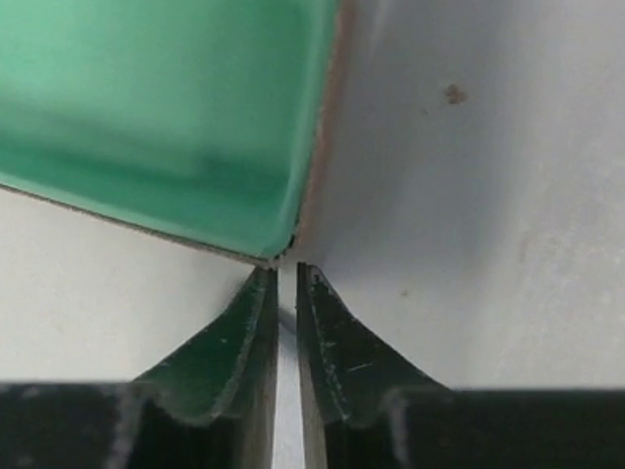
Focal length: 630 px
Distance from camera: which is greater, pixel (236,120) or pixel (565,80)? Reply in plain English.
For pixel (236,120) versus pixel (565,80), the deeper object is pixel (236,120).
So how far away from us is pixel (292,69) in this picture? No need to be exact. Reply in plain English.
The range from the camera to pixel (292,69) is 140 mm.
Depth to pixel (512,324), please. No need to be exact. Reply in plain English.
The camera depth at pixel (512,324) is 142 mm.
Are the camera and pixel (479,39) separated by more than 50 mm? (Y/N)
Y
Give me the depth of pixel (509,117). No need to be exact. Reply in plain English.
The distance from the camera to pixel (509,117) is 130 mm.
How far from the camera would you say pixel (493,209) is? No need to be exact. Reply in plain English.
Pixel (493,209) sits 136 mm from the camera.
